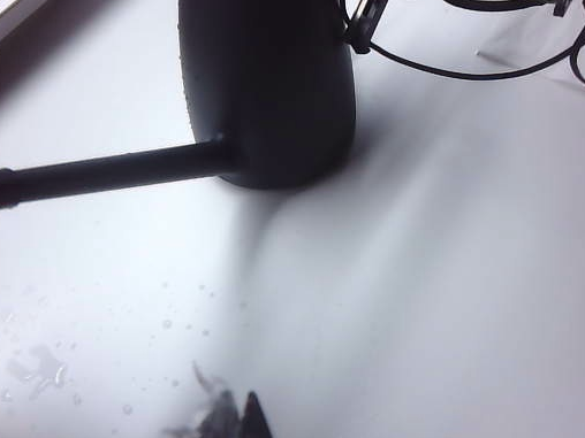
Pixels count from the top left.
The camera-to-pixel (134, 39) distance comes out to 53.4 cm.
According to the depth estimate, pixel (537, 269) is 36.6 cm from the camera.
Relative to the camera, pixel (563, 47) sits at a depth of 45.1 cm.
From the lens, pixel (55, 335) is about 39.3 cm away.
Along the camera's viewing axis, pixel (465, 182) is 40.5 cm out.
